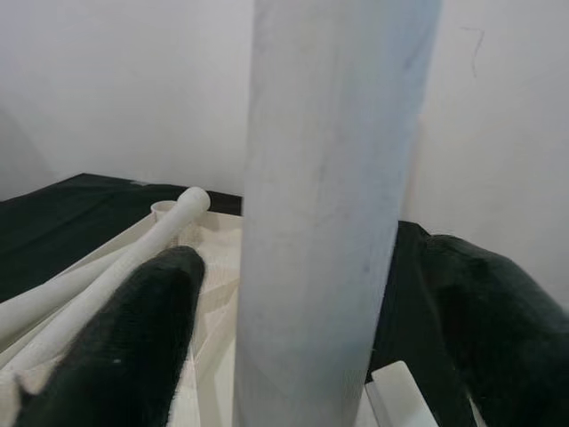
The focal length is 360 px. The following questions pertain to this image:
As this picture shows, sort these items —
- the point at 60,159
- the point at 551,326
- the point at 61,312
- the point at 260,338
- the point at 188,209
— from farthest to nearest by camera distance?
the point at 60,159, the point at 188,209, the point at 61,312, the point at 260,338, the point at 551,326

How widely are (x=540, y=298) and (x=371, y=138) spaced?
0.043 m

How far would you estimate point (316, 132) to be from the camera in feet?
0.209

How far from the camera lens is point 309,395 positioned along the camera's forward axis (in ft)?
0.275

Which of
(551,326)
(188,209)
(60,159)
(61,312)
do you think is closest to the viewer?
(551,326)

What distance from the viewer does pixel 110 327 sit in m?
0.064

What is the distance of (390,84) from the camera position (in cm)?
6.4

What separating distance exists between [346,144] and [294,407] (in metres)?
0.063

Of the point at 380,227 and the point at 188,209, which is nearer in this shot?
the point at 380,227

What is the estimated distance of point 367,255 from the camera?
0.250 feet

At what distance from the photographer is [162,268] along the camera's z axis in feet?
0.273

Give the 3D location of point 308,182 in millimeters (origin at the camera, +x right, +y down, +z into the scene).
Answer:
(4, -6, 67)

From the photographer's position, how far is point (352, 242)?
0.238 feet

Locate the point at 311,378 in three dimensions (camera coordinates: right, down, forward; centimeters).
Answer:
(0.6, 3.7, 8.2)

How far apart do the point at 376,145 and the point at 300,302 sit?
0.115ft

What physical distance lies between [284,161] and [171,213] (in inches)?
18.56

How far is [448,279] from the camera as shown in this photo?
0.082 metres

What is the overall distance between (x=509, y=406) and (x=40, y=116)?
37.51 inches

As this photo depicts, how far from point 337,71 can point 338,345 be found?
5.6 centimetres

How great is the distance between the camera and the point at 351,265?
0.074 meters

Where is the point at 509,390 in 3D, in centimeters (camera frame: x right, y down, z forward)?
(3.9, 3.1, 6.3)

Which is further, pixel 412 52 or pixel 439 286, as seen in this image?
pixel 439 286

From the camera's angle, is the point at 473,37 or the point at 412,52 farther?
the point at 473,37
